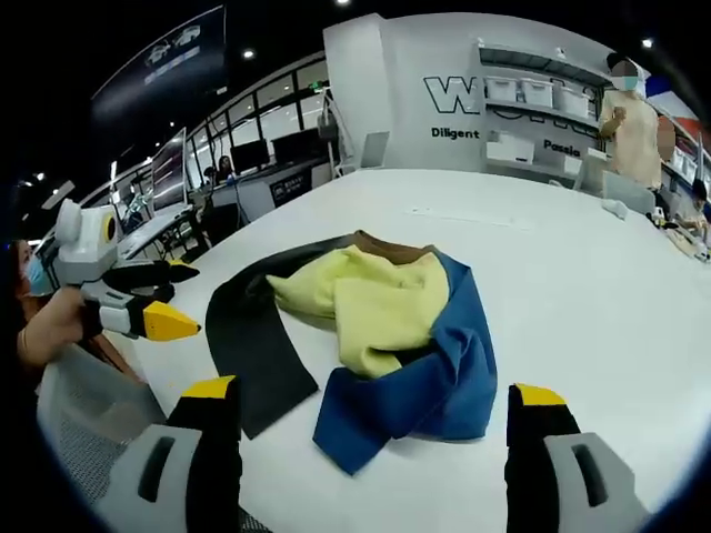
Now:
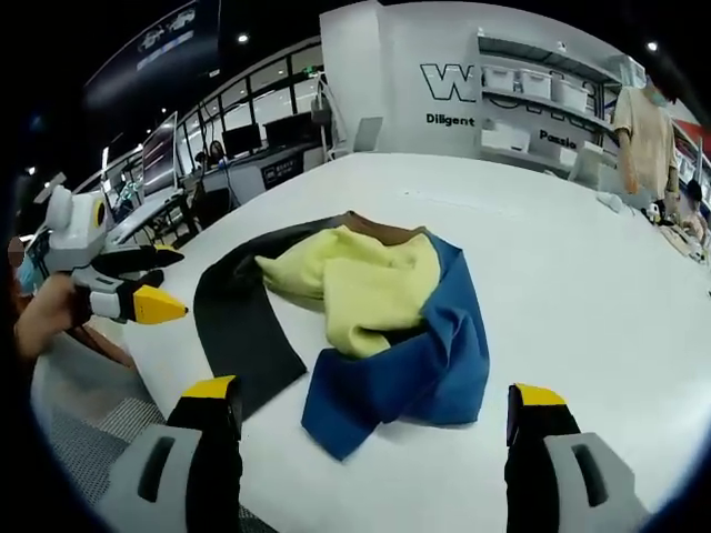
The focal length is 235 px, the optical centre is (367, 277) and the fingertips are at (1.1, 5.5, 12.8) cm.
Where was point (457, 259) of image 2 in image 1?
[465, 277]
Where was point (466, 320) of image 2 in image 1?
[474, 340]
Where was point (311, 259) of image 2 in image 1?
[322, 279]
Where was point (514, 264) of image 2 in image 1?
[522, 279]
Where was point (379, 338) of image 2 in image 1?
[390, 358]
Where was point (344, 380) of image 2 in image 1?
[356, 398]
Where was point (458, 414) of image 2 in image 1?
[466, 430]
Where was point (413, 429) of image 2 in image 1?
[423, 444]
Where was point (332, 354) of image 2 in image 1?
[344, 373]
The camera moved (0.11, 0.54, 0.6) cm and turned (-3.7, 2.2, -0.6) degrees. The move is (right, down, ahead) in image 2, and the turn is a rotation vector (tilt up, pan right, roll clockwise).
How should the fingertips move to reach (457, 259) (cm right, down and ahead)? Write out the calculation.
In image 1: (465, 277)
Lens distortion: small
Without the rotation = (465, 277) rotated by (3.7, -2.2, 0.6) degrees = (455, 263)
Disparity in y = 263 - 259 = 4 px, too small to triangulate
Depth by eye ≈ 28.1 cm
Right of the camera ≈ 11.3 cm
Down from the camera ≈ -2.3 cm
Offset = (right, down, depth) - fingertips = (11.3, -2.3, 28.1) - (1.1, 5.5, 12.8) = (10.2, -7.8, 15.3) cm
If I closed now, would that point be between the fingertips? no
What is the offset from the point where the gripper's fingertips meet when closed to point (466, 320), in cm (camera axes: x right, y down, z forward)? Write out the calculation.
In image 1: (474, 340)
Lens distortion: small
Without the rotation = (474, 340) rotated by (3.7, -2.2, 0.6) degrees = (461, 324)
Disparity in x = 461 - 466 = -5 px, too small to triangulate
Depth by eye ≈ 17.0 cm
Right of the camera ≈ 7.7 cm
Down from the camera ≈ 3.4 cm
Offset = (right, down, depth) - fingertips = (7.7, 3.4, 17.0) - (1.1, 5.5, 12.8) = (6.6, -2.1, 4.2) cm
If I closed now, would that point be between the fingertips? no
